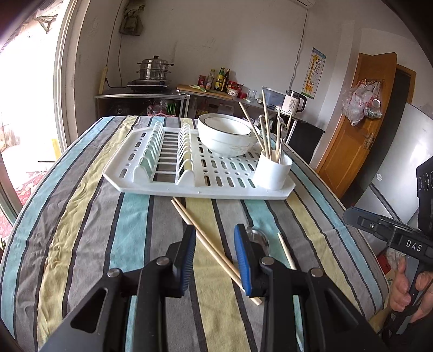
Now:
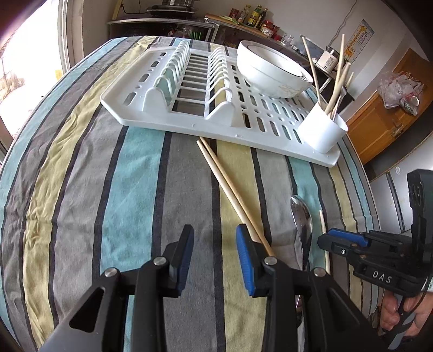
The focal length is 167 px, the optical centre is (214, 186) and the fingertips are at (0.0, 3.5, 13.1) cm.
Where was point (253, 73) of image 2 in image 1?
[211, 143]
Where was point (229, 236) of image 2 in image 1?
[197, 258]
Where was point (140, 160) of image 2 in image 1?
[134, 214]
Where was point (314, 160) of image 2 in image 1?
[268, 197]
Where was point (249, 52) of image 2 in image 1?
[204, 126]
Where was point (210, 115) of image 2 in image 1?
[179, 181]
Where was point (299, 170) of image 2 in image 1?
[255, 208]
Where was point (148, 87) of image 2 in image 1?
[135, 165]
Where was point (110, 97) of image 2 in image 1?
[109, 172]
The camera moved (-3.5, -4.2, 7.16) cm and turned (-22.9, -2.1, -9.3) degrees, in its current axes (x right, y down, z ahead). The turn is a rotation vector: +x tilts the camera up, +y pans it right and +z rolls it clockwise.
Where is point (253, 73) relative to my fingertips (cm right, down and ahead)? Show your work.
In image 1: (211, 143)
Lens distortion: too large to triangulate
Depth by eye ≈ 22.4 cm
Right of the camera ≈ 6.4 cm
Down from the camera ≈ -18.5 cm
From the fingertips = (right, down, depth) − fingertips = (6.4, -18.5, 22.4) − (0.0, 3.5, 13.1) = (6.4, -22.0, 9.3) cm
Is that point where the fingertips would close? no
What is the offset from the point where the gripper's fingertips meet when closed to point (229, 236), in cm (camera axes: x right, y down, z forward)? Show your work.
In image 1: (197, 258)
Lens distortion: too large to triangulate
Depth by eye ≈ 14.6 cm
Right of the camera = (x − centre x) × depth ÷ focal length = (229 − 214) × 14.6 ÷ 167 = 1.3 cm
Down from the camera = (y − centre y) × depth ÷ focal length = (236 − 186) × 14.6 ÷ 167 = 4.4 cm
From the fingertips = (right, down, depth) − fingertips = (1.3, 4.4, 14.6) − (0.0, 3.5, 13.1) = (1.3, 0.9, 1.5) cm
Is that point where the fingertips would close? maybe
